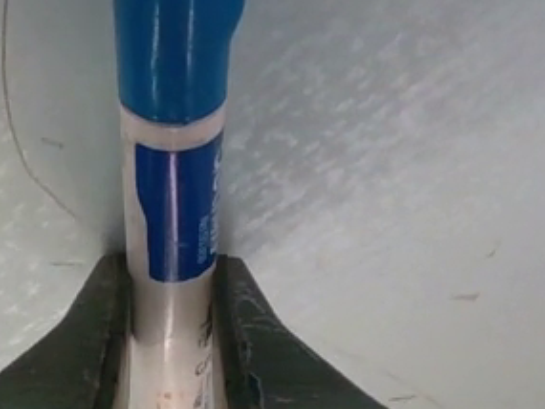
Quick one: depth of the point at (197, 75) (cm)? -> approximately 10.5 centimetres
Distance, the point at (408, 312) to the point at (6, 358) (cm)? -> approximately 8.3 centimetres
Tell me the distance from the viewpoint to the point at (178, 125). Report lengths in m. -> approximately 0.110 metres
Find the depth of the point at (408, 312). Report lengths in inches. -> approximately 7.0 inches
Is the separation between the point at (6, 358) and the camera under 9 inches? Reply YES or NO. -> YES
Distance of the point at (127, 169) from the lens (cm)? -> approximately 11.8 centimetres
